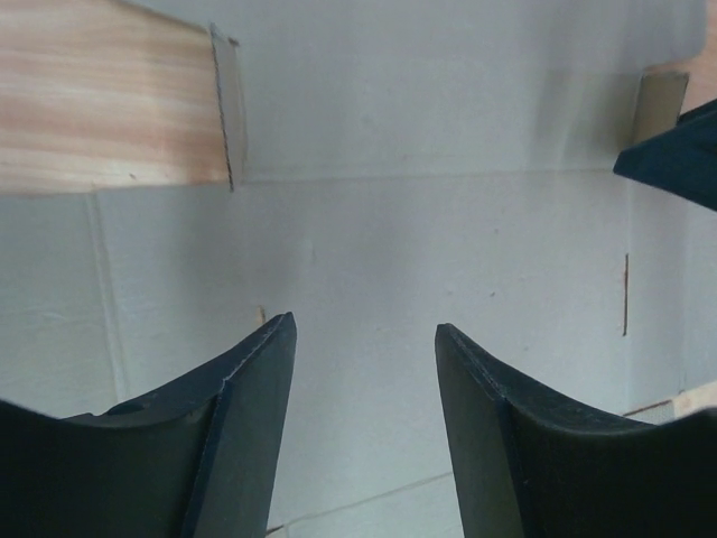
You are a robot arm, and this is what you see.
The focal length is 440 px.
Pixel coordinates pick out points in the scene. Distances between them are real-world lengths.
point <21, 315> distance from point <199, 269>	0.073 metres
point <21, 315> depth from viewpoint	0.180 metres
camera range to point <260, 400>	0.103 metres
